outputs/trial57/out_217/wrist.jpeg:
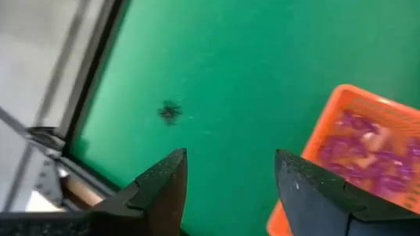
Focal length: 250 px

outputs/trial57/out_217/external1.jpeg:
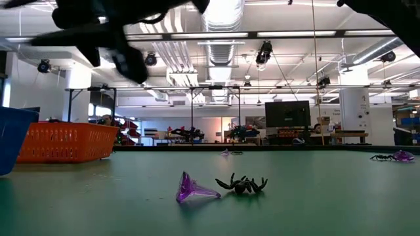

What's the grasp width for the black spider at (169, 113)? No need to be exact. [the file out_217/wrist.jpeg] 3 centimeters
